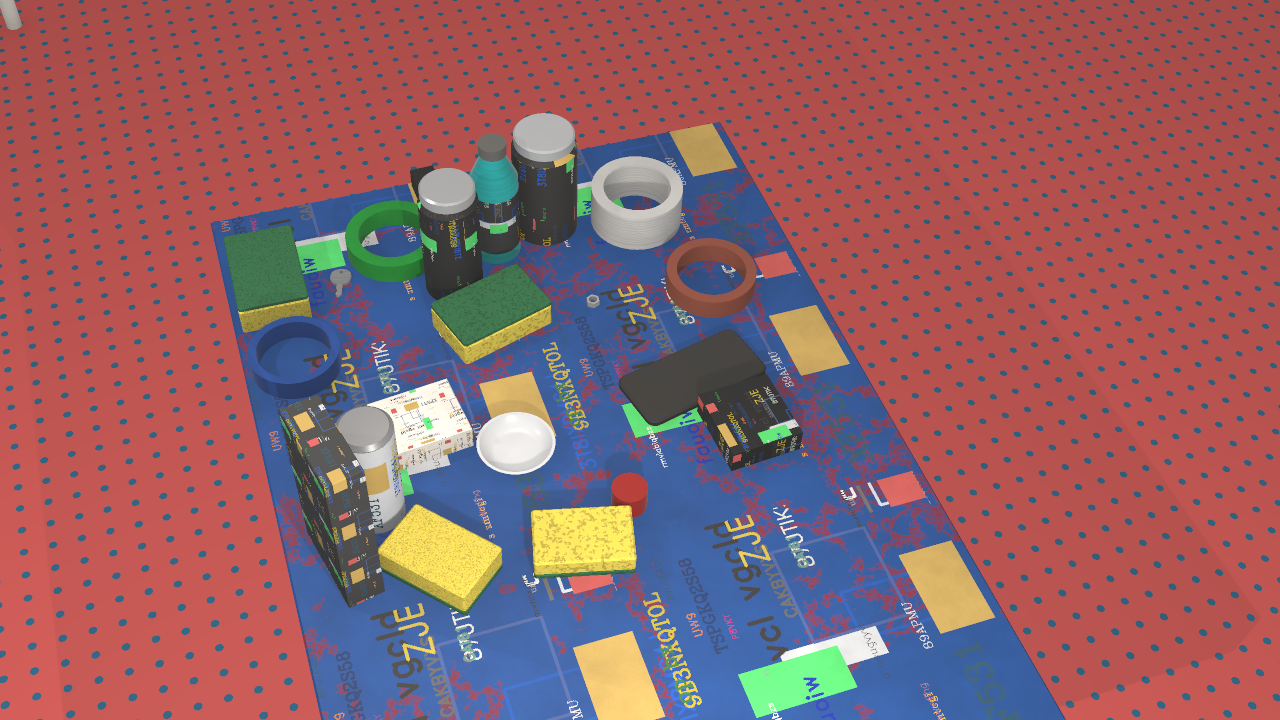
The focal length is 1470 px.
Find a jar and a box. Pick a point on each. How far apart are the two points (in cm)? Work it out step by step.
Jar: at (449, 231), depth ≈ 149.7 cm
Box: at (427, 423), depth ≈ 144.2 cm
Offset across the image ≈ 19.4 cm
Depth offset = 149.7 - 144.2 = 5.5 cm
Total distance = √(offset across the image² + depth offset²) = √(19.4² + 5.5²) = 20.2 cm
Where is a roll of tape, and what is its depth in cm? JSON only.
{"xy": [379, 263], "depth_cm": 158.9}
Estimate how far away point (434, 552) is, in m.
1.339
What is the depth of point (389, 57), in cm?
282.5
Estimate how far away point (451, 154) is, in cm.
264.8
